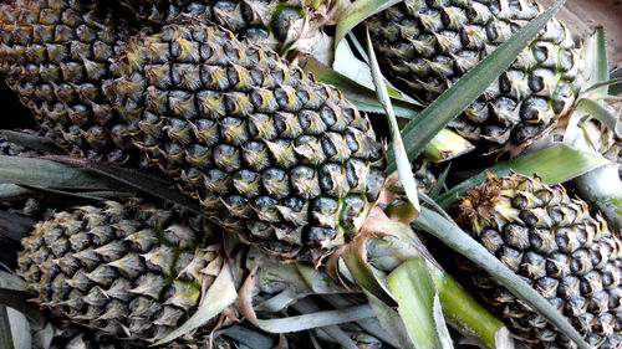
From the viewpoint of this photo, the surface at (412, 54) is 637 millimetres away.
The camera is separated from the stacked pineapple near (251, 138) by 527 millimetres.
Looking through the camera, the pineapple leaf near (393, 129) is about 539 millimetres away.
